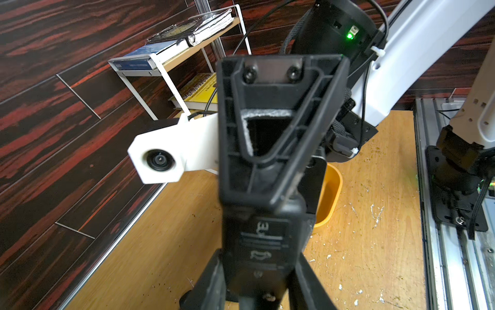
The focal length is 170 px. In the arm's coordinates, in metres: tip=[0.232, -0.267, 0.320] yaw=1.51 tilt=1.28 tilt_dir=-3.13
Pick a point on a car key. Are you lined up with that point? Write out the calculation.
Car key: pixel (265, 241)
Where the gripper would land, going straight down: (253, 255)
Gap right in the picture ≈ 0.013 m
Gap up in the picture ≈ -0.006 m (as if seen from straight overhead; perspective puts the point's pixel above the landing spot)
Picture right, in the arm's axes = (cos(yaw), sin(yaw)) = (cos(1.51), sin(1.51)) = (0.061, 0.998)
Picture up, in the arm's axes = (-sin(yaw), cos(yaw)) = (-0.998, 0.061)
Move = gap right × picture right + gap up × picture up = 0.013 × (0.061, 0.998) + (-0.006) × (-0.998, 0.061) = (0.007, 0.013) m
Target = tip + move = (0.232, -0.267) + (0.007, 0.013) = (0.239, -0.254) m
Distance to move = √(0.007² + 0.013²) = 0.015 m
Lined up (within 0.02 m)? 0.015 < 0.02, so yes
